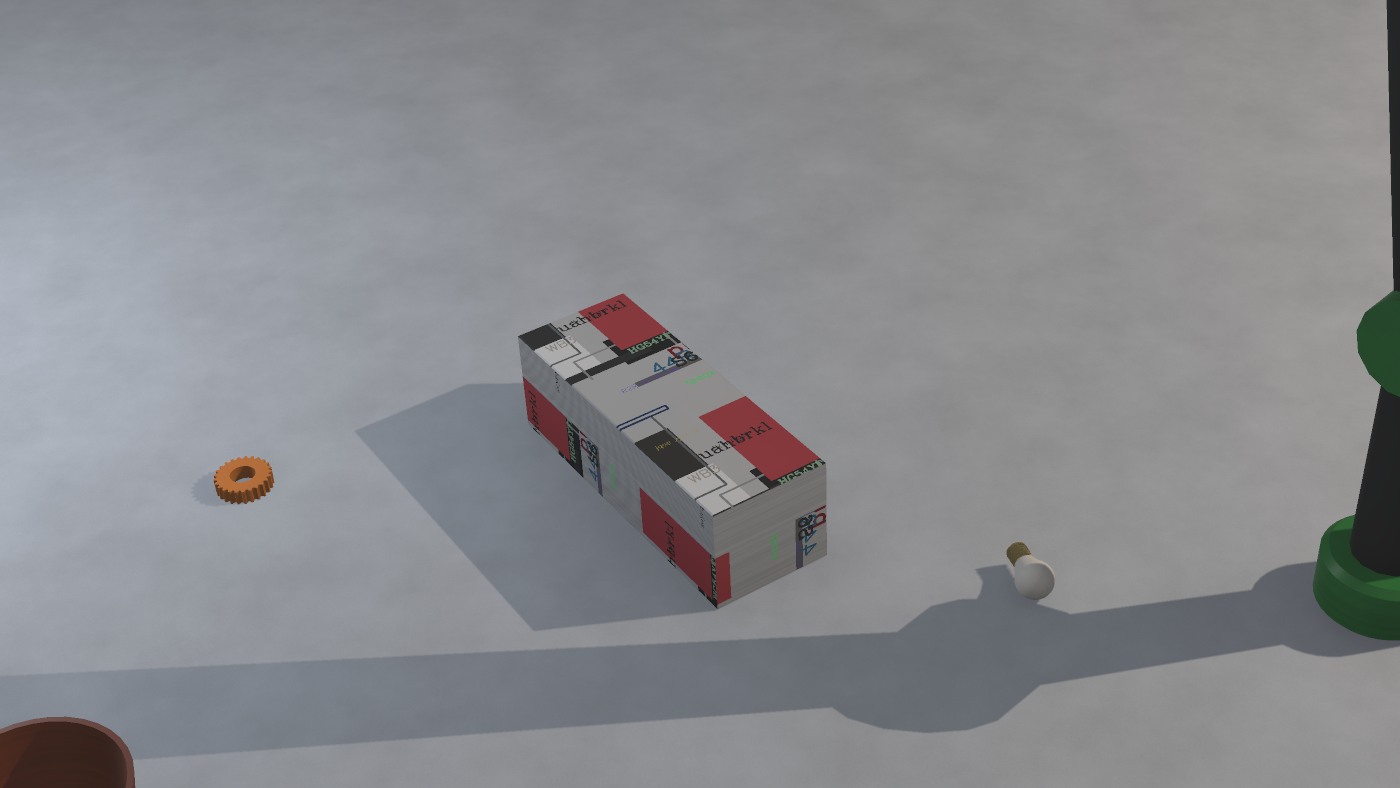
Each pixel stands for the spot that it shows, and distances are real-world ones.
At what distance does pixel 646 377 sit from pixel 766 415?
7.8 centimetres

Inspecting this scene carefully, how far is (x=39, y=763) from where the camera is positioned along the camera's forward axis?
0.934 m

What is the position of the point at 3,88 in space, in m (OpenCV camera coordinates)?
(-0.553, -0.243, 1.600)

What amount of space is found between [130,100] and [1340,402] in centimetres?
93.7

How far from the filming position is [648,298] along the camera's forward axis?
1324 mm

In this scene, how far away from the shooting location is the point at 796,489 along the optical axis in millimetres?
1071

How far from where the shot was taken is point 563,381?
114.7 centimetres

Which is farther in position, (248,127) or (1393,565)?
(248,127)

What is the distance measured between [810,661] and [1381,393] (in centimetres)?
31.6

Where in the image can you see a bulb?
(1030, 573)

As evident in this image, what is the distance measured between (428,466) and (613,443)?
5.34 inches

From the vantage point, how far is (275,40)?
5.403 feet

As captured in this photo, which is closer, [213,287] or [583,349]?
[583,349]

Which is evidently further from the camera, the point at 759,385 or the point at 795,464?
the point at 759,385

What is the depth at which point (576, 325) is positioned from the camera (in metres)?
1.186

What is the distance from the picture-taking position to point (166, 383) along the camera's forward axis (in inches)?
50.06

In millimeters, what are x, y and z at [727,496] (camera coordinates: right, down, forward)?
(14, 54, 1055)

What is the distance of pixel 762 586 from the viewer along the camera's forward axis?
3.593 ft
